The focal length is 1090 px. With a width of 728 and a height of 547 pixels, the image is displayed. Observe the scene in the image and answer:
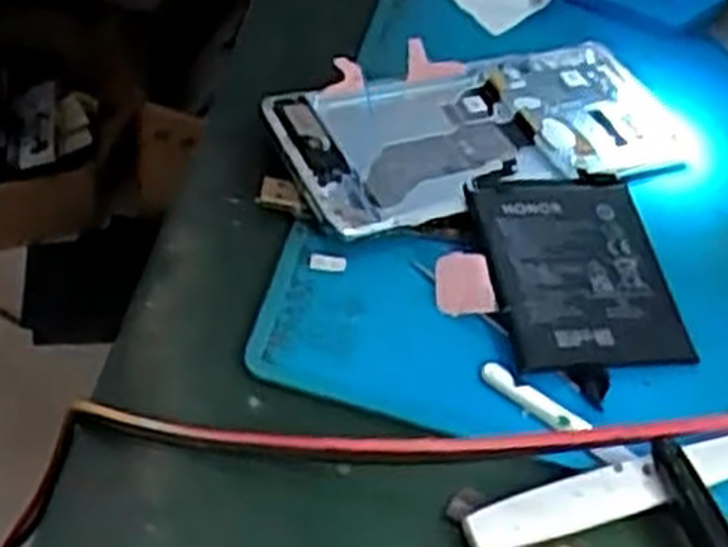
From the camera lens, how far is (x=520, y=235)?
0.380m

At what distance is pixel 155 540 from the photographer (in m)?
0.303

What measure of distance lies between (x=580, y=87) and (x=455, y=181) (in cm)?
8.7

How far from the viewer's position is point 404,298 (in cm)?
36.8

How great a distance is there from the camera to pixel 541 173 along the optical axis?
404mm

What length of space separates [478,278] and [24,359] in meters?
0.954

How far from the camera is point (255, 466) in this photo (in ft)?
1.044

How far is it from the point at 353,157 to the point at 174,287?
0.083 metres

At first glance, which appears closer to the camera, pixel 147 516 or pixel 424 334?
pixel 147 516

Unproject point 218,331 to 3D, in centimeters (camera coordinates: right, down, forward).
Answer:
(-4.7, 1.9, 34.9)

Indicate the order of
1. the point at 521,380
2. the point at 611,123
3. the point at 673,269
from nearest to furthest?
the point at 521,380, the point at 673,269, the point at 611,123

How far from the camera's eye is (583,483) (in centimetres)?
32.6

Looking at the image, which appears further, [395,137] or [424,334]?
[395,137]

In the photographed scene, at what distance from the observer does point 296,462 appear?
320 mm

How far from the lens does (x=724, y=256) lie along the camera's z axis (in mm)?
398

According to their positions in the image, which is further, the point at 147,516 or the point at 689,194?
the point at 689,194

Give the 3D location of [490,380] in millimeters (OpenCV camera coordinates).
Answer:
(40, 35, 353)

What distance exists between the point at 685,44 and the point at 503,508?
0.854 ft

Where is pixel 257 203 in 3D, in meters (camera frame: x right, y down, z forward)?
(-0.038, -0.025, 0.386)

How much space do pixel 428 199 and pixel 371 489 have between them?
0.114 meters

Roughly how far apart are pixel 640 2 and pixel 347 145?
0.555 feet

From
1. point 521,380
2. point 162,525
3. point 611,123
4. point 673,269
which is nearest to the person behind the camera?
point 162,525

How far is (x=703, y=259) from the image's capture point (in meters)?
0.394
